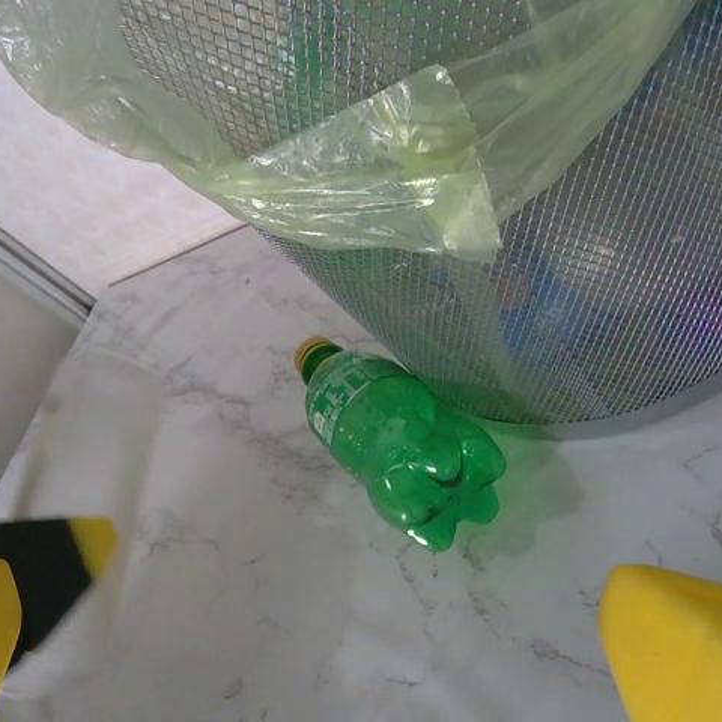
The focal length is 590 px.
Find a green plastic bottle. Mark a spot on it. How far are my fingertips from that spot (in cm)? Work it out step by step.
Where the fingertips would meet: pixel (308, 594), depth ≈ 9.3 cm
Green plastic bottle: pixel (403, 444), depth ≈ 26.5 cm
Forward = object depth - fingertip depth = 26.5 - 9.3 = 17.2 cm
Right of the fingertips ≈ 4.4 cm
Down from the fingertips ≈ -0.1 cm
Straight-line distance = √(forward² + right² + down²) = √(17.2² + 4.4² + (-0.1)²) = 17.8 cm
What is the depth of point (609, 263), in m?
0.185
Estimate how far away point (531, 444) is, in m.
0.290
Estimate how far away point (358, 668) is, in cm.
28.2
